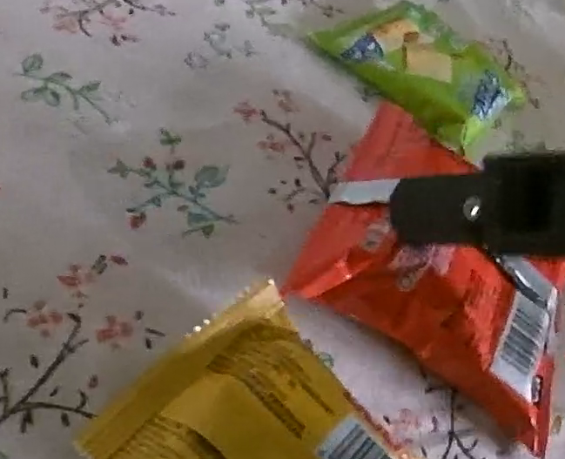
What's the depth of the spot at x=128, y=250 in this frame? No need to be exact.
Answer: about 19 cm
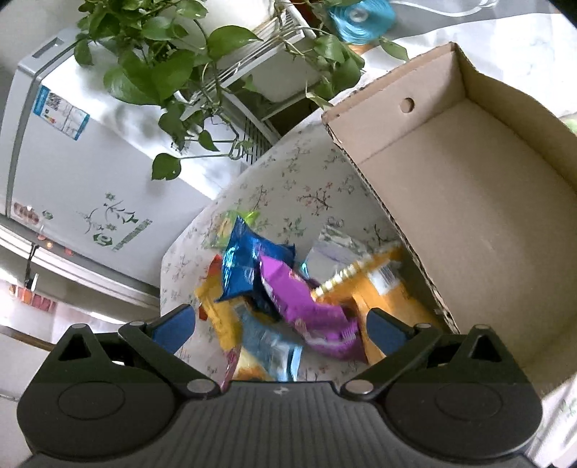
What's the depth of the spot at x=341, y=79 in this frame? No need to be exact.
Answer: about 33 cm
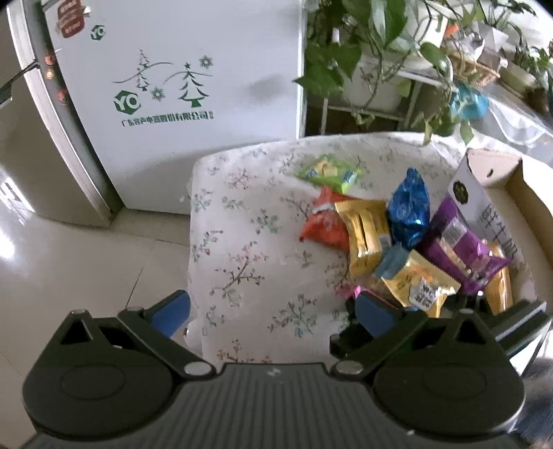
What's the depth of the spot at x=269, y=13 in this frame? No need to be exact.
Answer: about 27 cm
